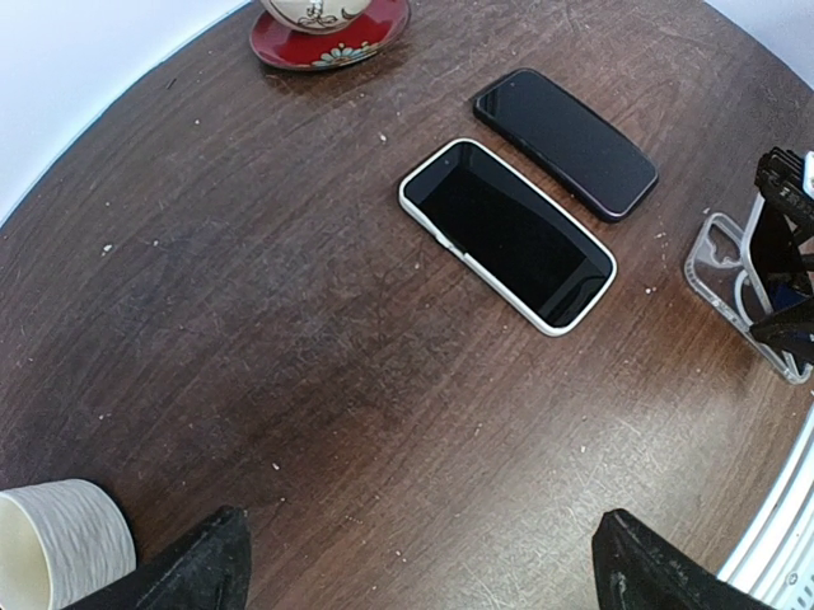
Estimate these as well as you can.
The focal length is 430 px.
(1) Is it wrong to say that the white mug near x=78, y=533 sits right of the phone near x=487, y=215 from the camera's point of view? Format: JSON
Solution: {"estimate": "yes"}
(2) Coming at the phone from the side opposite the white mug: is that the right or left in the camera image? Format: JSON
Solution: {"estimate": "right"}
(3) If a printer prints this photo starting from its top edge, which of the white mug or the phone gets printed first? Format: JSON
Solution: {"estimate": "the phone"}
